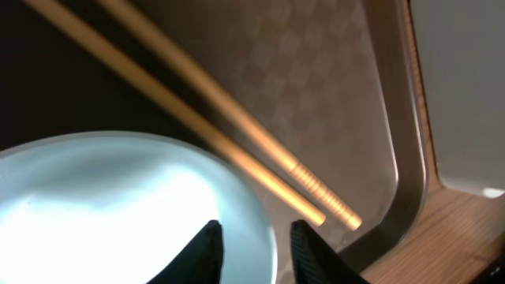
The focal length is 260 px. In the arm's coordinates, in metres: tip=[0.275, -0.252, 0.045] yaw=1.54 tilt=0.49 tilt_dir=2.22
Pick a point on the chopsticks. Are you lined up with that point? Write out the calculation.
Chopsticks: at (237, 156)
Going straight down, the gripper lands at: (221, 195)
Gap right in the image ~ 0.010 m
Gap up in the image ~ 0.018 m
Image right, in the arm's axes = (cos(yaw), sin(yaw)) = (cos(1.54), sin(1.54)) = (0.031, 1.000)
Image up, in the arm's axes = (-sin(yaw), cos(yaw)) = (-1.000, 0.031)
Move = gap right * image right + gap up * image up = 0.010 * (0.031, 1.000) + 0.018 * (-1.000, 0.031) = (-0.018, 0.011) m
Target = tip + move = (0.275, -0.252) + (-0.018, 0.011) = (0.257, -0.241) m
Length of the move = sqrt((-0.018)**2 + 0.011**2) = 0.021 m
Lined up (within 0.02 m)? 0.021 >= 0.02, so no
